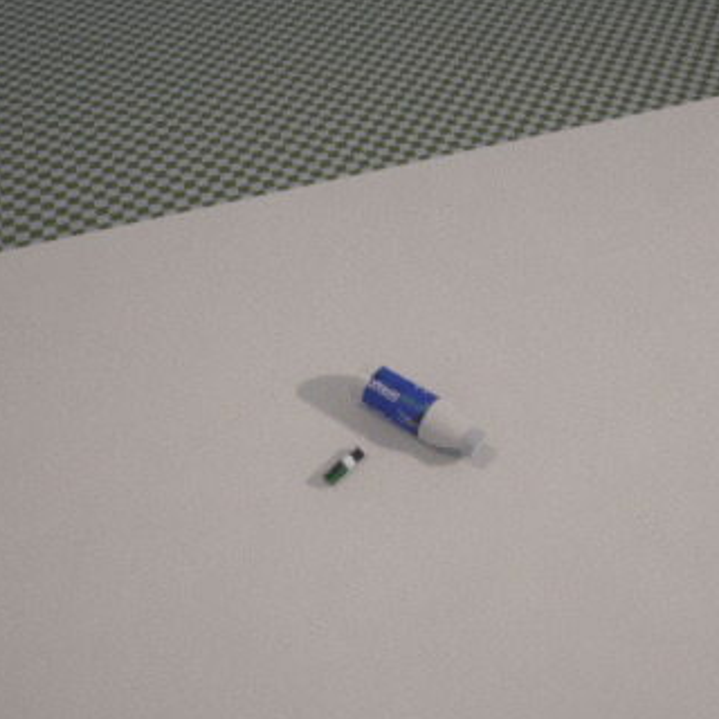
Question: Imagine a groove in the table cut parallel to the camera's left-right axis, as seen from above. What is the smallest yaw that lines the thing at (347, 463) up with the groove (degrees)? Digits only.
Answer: 46

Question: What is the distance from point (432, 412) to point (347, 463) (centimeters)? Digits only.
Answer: 10

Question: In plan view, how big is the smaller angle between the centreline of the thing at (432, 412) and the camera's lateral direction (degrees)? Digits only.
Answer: 36

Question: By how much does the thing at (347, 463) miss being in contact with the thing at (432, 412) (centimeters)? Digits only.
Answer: 4

